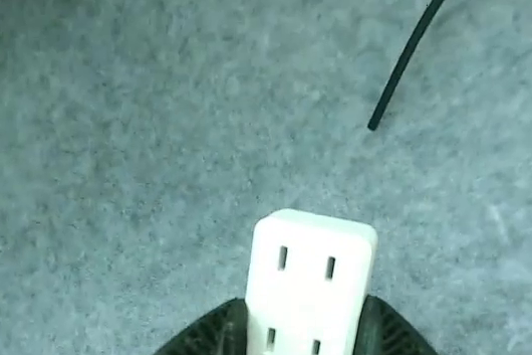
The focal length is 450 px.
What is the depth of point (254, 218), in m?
0.19
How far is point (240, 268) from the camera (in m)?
0.20
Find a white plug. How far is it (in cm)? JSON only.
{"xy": [310, 263], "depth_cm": 11.9}
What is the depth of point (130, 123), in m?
0.20
